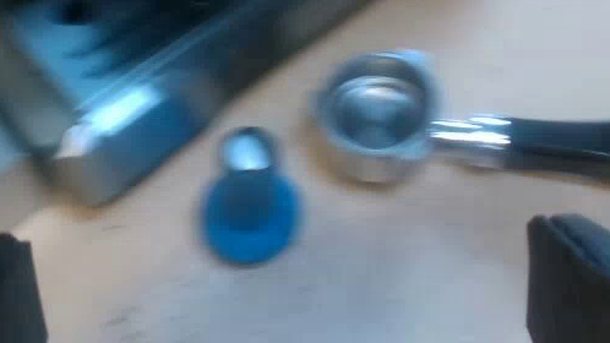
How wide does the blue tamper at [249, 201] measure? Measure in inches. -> 1.8
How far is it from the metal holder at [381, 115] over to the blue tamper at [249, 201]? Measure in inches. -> 4.0
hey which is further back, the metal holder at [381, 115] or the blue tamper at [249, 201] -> metal holder
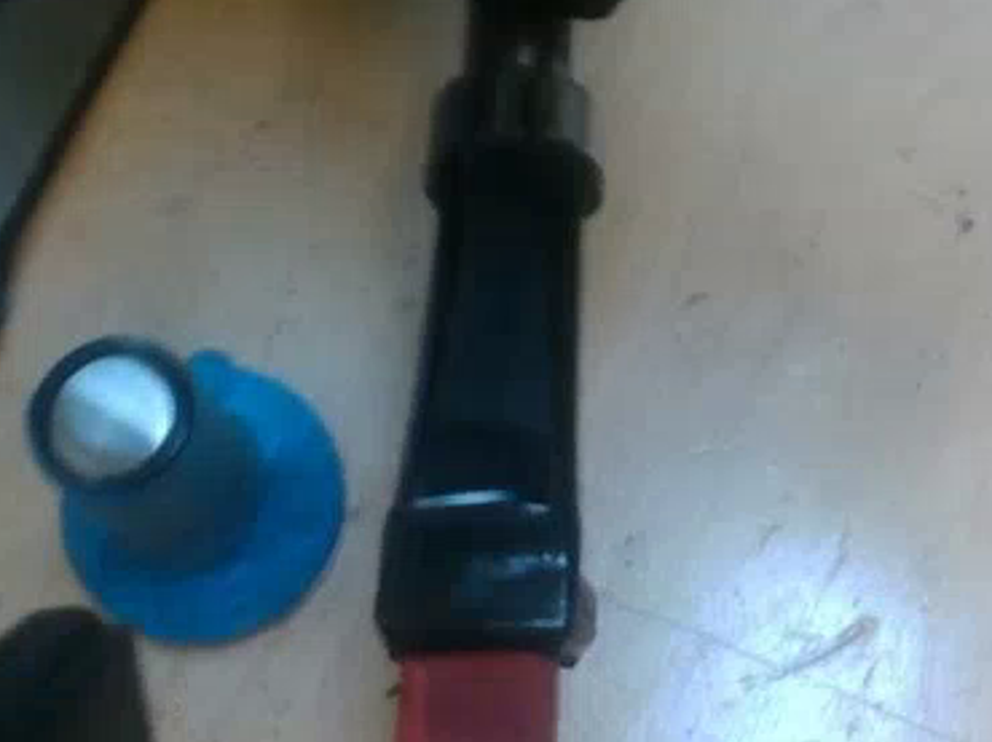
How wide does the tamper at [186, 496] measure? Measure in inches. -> 2.0
